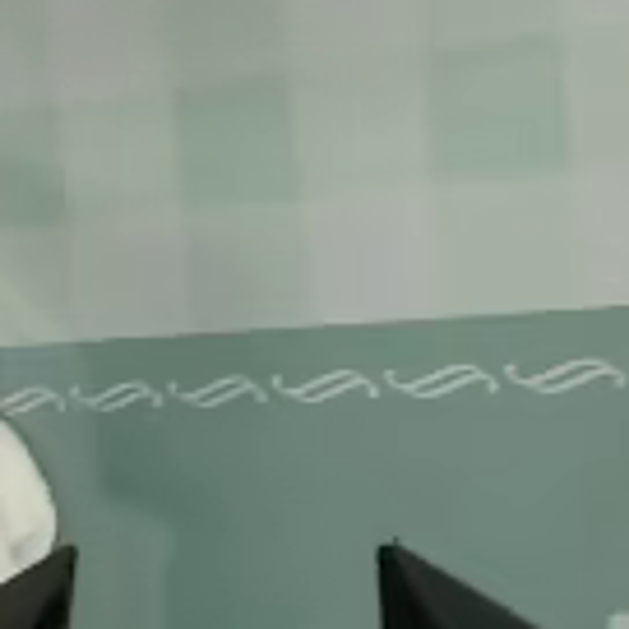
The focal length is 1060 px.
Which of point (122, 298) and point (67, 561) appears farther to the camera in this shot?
point (122, 298)

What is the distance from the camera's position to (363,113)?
1.078ft

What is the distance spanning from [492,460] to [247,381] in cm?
7.9

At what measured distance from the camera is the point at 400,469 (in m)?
0.324

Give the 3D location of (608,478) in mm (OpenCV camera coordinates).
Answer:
(83, 47, 308)

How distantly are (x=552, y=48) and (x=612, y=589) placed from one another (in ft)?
0.509

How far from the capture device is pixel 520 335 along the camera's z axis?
12.44 inches

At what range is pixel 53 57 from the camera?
1.164ft

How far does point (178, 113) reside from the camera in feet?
1.127

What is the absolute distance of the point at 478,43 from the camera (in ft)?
1.050

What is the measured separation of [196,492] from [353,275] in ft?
0.284

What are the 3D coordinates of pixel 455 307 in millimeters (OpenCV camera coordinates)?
(42, -2, 321)

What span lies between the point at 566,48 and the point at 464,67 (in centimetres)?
2.8

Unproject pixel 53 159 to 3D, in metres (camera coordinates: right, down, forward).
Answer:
(-0.088, -0.052, 0.354)

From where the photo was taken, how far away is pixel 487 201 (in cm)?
31.9

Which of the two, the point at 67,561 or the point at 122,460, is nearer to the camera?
the point at 67,561

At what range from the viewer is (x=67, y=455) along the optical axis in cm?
35.2

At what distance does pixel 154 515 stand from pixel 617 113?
0.612 ft

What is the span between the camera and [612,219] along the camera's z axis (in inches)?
12.19

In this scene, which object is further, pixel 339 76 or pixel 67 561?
pixel 339 76

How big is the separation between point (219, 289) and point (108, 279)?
3.9cm
